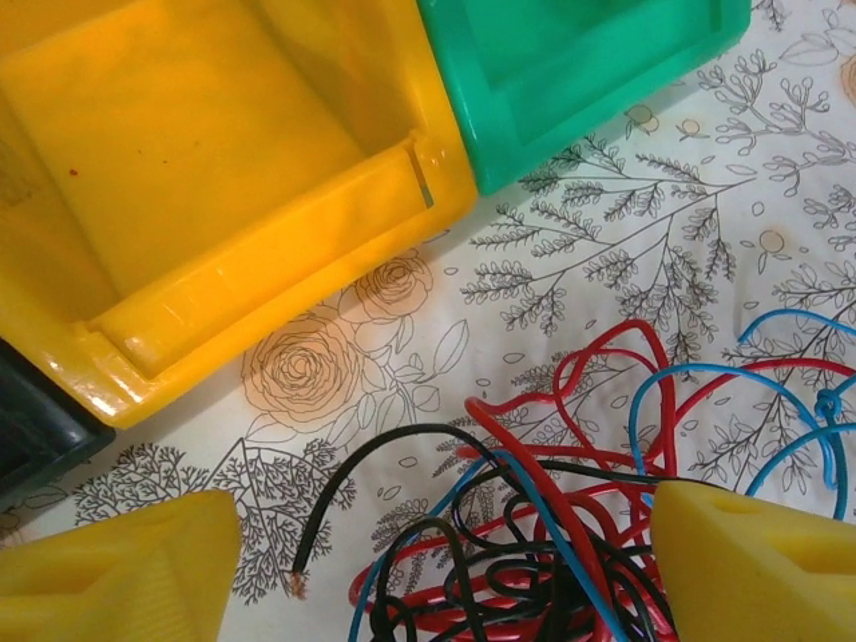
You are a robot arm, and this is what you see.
vector from the fingertips to the small knot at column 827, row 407, camera axes (x right, y down, z forward), in cm?
=> (12.7, -0.6, 7.5)
